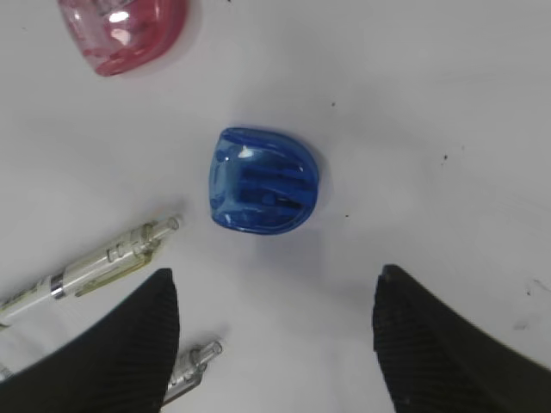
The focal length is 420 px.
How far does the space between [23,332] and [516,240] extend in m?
0.221

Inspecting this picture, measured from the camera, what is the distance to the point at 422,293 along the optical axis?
98 millimetres

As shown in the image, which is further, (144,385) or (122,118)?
(122,118)

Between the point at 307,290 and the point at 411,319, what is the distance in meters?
0.090

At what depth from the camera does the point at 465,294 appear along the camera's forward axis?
17.0 cm

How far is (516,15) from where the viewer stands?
0.141 m

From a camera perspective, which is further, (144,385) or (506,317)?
(506,317)

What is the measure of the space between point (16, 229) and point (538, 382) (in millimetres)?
198

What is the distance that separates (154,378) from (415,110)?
120 mm

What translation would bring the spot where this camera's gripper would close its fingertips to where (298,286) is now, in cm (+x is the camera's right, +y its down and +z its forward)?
(1.0, 1.6, 5.7)

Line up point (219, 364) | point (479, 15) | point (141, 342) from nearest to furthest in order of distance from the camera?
point (141, 342), point (479, 15), point (219, 364)

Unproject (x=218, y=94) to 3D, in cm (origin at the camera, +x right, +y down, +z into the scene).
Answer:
(-2.2, -3.6, 16.0)

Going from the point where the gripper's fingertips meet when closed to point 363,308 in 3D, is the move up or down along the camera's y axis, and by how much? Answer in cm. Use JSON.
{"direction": "down", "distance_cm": 2.4}

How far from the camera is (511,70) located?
0.477 ft

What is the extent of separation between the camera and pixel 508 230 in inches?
6.33

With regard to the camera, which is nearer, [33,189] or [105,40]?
[105,40]

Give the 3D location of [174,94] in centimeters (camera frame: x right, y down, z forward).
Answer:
(-3.9, -3.7, 16.2)

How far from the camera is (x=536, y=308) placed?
0.168m

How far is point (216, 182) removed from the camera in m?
0.154

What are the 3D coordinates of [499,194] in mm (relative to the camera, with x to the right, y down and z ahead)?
(82, 1, 158)

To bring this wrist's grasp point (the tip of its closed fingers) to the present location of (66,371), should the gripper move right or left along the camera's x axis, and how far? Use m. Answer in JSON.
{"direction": "left", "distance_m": 0.034}

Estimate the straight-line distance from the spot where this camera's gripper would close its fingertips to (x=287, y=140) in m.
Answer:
0.055

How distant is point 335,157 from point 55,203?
12.0 centimetres

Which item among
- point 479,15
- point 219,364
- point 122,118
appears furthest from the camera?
point 219,364

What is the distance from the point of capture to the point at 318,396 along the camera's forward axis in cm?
19.3

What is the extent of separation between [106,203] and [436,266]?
0.138m

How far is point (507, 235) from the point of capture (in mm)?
161
